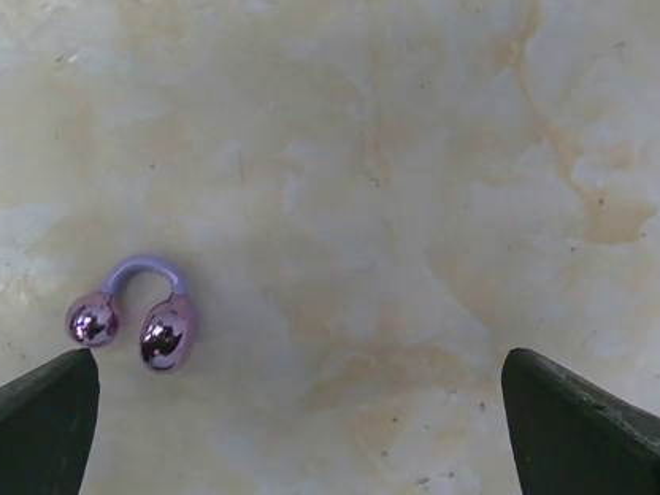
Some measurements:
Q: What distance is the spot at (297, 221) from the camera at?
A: approximately 16.8 cm
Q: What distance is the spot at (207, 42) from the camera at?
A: approximately 15.4 cm
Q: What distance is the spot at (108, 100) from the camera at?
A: approximately 15.4 cm
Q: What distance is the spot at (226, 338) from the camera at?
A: approximately 17.3 cm
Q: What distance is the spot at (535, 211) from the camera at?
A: approximately 17.6 cm
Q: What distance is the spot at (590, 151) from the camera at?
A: approximately 17.4 cm
